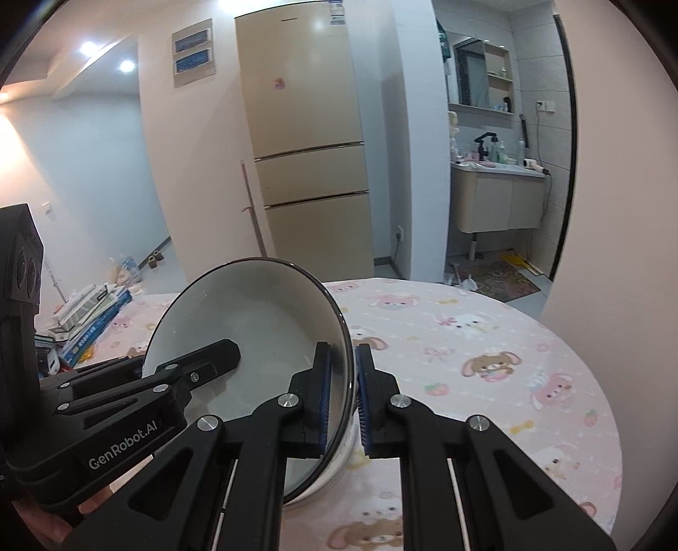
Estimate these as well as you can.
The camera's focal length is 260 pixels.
- Is the point at (223, 325) less than 11 cm away from where the picture was taken?
- no
- Compare the depth of the pink cartoon tablecloth at pixel (487, 352) and the point at (154, 190). Which is farther? Answer in a sentence.
- Between the pink cartoon tablecloth at pixel (487, 352) and the point at (154, 190), the greater distance from the camera belongs to the point at (154, 190).
- Distance of the point at (223, 325) relative to the pink cartoon tablecloth at pixel (487, 352)? Answer in a sentence.
- From the pink cartoon tablecloth at pixel (487, 352) to the point at (223, 325) it is 35.1 cm.
- What is the depth value of the point at (455, 171)? Answer in a sentence.
- The point at (455, 171) sits 132.2 cm from the camera.
- Identify whichever of the point at (317, 331) and the point at (360, 455) lies farther from the camera. Answer in a sentence.
- Out of the point at (317, 331) and the point at (360, 455), the one further from the camera is the point at (360, 455).
- i need the depth for the point at (513, 292)
Answer in a sentence.
- Seen from the camera, the point at (513, 292) lies at a depth of 153.3 cm.
- Taking 300 cm as the threshold, is the point at (254, 213) beyond it from the camera?
- no
